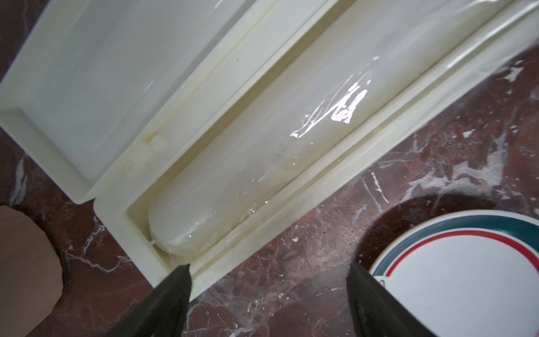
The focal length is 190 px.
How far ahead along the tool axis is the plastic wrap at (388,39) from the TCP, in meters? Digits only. 0.049
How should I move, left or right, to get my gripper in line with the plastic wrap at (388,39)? right
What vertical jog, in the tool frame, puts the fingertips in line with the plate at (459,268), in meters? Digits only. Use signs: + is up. -0.066
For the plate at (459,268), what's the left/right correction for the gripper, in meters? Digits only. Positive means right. 0.173
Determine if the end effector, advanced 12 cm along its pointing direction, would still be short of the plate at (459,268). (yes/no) No
